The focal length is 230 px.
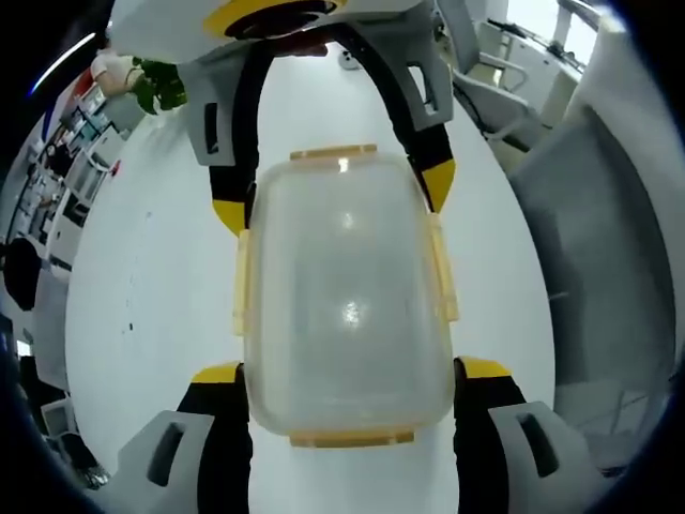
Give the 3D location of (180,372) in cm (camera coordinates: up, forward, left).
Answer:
(-14.0, 19.6, 20.6)

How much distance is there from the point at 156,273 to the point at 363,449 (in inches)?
13.75

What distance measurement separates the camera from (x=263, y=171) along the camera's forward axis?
290 mm

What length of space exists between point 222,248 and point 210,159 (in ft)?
0.60

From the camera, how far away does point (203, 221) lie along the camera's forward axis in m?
0.27

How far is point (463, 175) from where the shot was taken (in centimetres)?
25.8

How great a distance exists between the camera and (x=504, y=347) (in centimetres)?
18.0

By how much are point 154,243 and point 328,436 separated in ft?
1.22

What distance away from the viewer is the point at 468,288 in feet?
0.68

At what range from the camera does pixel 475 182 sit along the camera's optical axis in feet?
0.83

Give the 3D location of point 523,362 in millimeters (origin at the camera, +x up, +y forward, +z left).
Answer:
(-113, 170, -190)

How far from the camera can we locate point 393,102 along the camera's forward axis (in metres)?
0.09

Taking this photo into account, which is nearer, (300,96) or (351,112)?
(351,112)

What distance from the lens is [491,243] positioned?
222 mm

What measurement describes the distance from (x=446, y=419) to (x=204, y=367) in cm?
26.2

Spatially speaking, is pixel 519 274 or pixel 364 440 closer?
pixel 364 440

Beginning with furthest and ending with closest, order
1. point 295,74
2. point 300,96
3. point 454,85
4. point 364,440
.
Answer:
point 454,85 > point 295,74 > point 300,96 > point 364,440
